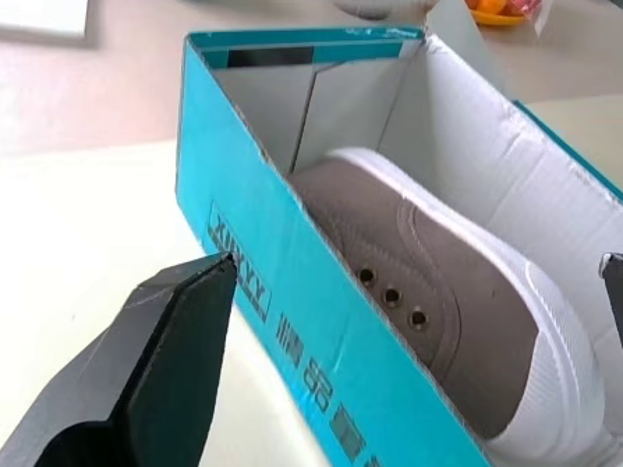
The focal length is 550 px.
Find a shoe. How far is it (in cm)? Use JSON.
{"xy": [498, 338], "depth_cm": 18.2}
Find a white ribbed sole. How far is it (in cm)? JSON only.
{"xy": [558, 421], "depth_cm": 16.8}
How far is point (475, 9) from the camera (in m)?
0.51
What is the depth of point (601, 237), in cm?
20.9
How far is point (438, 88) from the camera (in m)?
0.26
